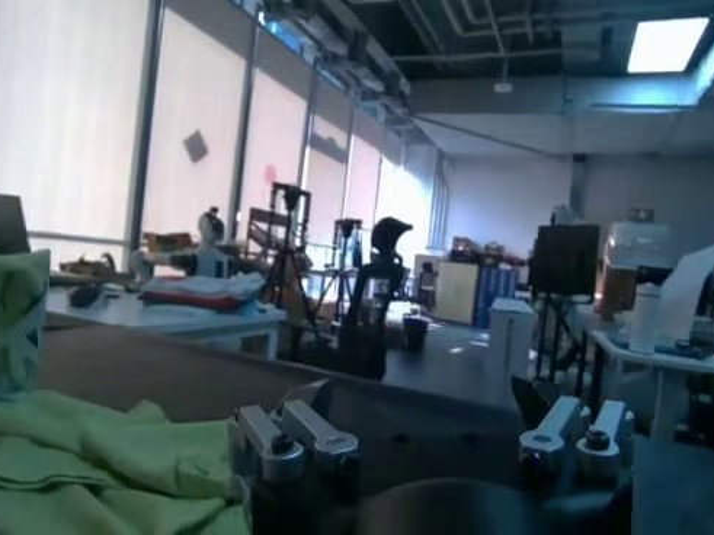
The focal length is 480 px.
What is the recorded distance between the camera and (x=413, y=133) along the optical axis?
25.598 ft

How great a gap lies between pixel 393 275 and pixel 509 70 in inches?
208.41

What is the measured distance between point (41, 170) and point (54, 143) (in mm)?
231

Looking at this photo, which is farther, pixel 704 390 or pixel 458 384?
pixel 458 384

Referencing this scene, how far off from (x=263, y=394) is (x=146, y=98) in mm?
4420

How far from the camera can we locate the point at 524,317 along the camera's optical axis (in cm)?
126.3

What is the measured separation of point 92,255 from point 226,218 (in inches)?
62.55

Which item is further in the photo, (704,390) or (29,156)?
(29,156)

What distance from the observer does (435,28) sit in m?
5.531

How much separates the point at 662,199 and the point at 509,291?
105.36 inches

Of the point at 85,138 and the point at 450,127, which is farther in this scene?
the point at 450,127

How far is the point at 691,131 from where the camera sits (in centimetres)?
599.3

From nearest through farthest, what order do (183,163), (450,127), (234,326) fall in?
(234,326) → (183,163) → (450,127)

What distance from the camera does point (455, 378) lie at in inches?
161.66

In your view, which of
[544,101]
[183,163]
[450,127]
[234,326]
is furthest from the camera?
[450,127]

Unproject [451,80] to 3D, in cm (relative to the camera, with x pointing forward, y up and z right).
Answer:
(679.1, 267.6, 136.8)

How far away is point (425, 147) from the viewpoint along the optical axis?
7.699 metres

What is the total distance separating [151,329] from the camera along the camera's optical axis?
1.062 m

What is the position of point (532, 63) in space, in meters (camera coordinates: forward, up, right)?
(6.108, 2.680, 2.316)

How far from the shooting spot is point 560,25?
485.4 cm

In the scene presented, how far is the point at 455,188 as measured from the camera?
7764 millimetres

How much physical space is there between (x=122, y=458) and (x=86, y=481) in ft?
0.082

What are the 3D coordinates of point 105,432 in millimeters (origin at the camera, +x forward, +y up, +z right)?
(394, -131, -198)
